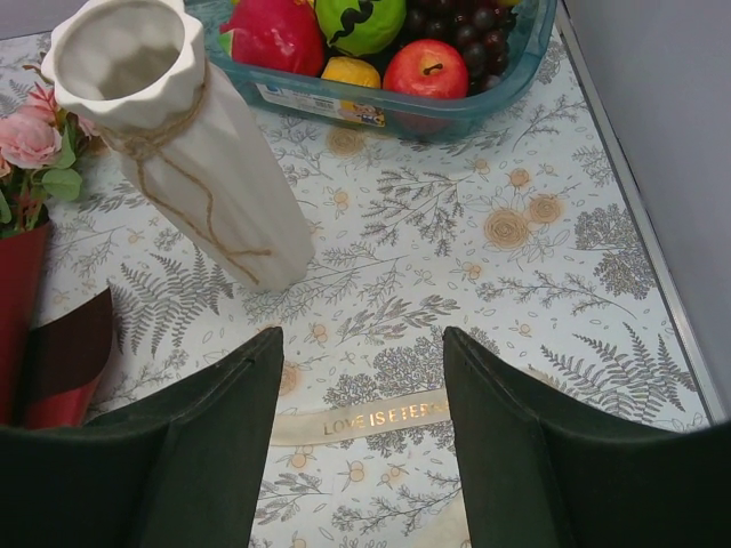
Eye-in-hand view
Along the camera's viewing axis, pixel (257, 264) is 0.332 m out.
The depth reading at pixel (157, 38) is 0.219 m.
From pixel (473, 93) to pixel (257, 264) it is 0.257 m.
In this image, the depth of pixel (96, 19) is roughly 0.206 m.
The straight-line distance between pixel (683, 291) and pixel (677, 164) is 0.112 m.
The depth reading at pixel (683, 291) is 0.396 m.
